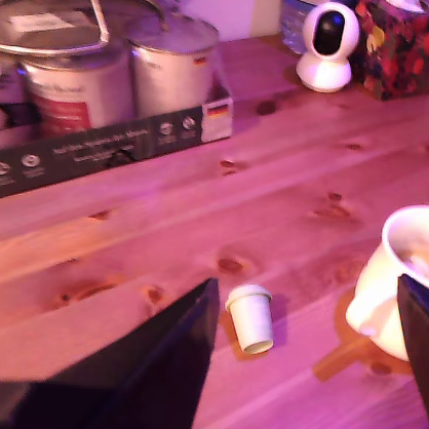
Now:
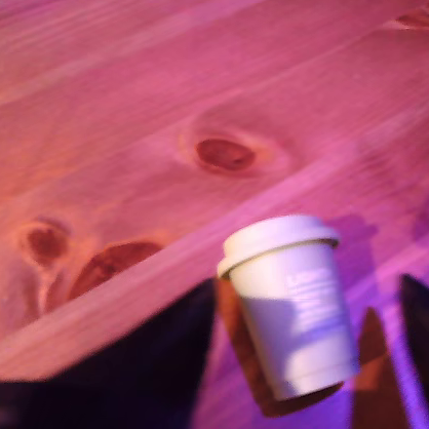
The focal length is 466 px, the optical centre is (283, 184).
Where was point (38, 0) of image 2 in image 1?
[149, 190]
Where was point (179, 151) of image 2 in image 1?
[210, 262]
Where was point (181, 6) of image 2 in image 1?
[214, 198]
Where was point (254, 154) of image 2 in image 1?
[242, 266]
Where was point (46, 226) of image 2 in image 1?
[154, 288]
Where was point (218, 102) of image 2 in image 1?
[228, 243]
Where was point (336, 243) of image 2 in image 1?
[270, 299]
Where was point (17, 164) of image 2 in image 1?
[142, 262]
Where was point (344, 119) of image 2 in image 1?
[282, 254]
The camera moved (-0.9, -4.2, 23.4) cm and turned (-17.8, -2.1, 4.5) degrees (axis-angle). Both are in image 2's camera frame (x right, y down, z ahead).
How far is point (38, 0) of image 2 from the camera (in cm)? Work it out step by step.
Match in image 1: (149, 190)
Lens distortion: small
Without the rotation = (149, 190) rotated by (17.8, 2.1, -4.5) degrees = (157, 52)
Shift in x = 157 - 38 = 119 px
Pixels from centre = 157 - 283 = -126 px
Depth = (focal length · move right - pixels from centre · move ahead) / shift = (466 · (-0.9) - (-126) · 23.4) / 119 = (-419.4 - (-2948.4)) / 119 = 2529 / 119 = 21.3 cm
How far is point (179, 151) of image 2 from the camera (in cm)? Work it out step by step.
Match in image 1: (210, 262)
Lens distortion: small
Without the rotation = (210, 262) rotated by (17.8, 2.1, -4.5) degrees = (228, 121)
Shift in x = 228 - 179 = 49 px
Pixels from centre = 228 - 283 = -55 px
Depth = (focal length · move right - pixels from centre · move ahead) / shift = (466 · (-0.9) - (-55) · 23.4) / 49 = (-419.4 - (-1287)) / 49 = 867.6 / 49 = 17.7 cm
